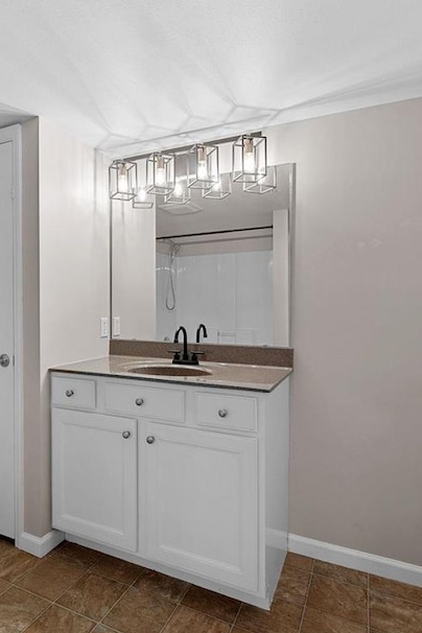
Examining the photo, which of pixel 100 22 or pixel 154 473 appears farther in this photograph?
pixel 154 473

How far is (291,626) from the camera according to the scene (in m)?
1.88

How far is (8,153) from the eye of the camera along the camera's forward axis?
224 cm

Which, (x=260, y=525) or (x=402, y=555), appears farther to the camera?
(x=402, y=555)

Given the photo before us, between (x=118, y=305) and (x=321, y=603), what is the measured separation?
1860mm

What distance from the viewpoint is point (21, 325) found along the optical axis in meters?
2.24

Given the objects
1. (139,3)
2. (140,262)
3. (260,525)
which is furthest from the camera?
(140,262)

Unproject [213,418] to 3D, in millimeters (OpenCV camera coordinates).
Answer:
(2, 437, 1927)

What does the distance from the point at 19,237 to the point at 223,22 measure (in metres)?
1.40

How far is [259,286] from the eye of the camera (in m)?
2.47

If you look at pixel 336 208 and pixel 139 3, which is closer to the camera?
pixel 139 3

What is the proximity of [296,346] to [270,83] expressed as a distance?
4.20 ft

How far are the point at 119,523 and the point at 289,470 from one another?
92 centimetres

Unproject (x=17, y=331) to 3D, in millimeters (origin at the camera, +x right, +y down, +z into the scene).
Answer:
(-1039, 80, 2256)

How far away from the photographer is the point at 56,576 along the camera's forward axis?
2077mm

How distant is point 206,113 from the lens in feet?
7.39

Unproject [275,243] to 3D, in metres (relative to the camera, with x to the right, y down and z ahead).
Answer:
(0.34, -0.40, 2.43)

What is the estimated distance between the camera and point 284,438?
2.30 meters

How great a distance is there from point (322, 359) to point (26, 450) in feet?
5.35

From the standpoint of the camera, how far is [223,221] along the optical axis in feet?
8.32

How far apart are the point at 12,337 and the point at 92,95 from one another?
1297 mm

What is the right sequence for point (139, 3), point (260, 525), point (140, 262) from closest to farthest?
point (139, 3)
point (260, 525)
point (140, 262)

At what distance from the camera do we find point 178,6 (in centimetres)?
144
